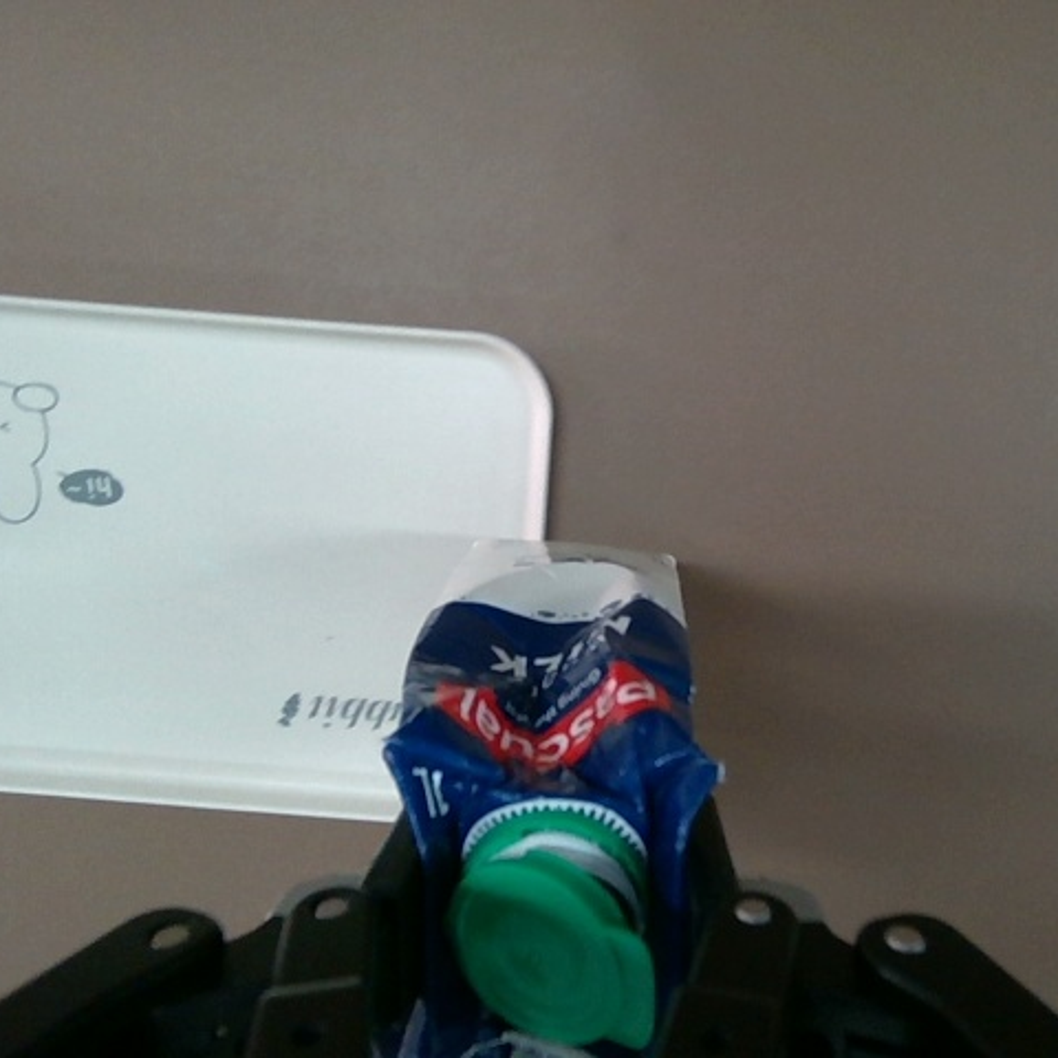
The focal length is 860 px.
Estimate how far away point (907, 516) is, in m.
0.376
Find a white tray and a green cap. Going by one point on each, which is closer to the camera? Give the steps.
White tray: pixel (195, 523), depth ≈ 37.0 cm
Green cap: pixel (547, 902), depth ≈ 12.3 cm
Depths: 12.3 < 37.0
Closer to the camera: green cap
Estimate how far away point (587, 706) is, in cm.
15.6
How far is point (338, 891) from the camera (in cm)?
12.0
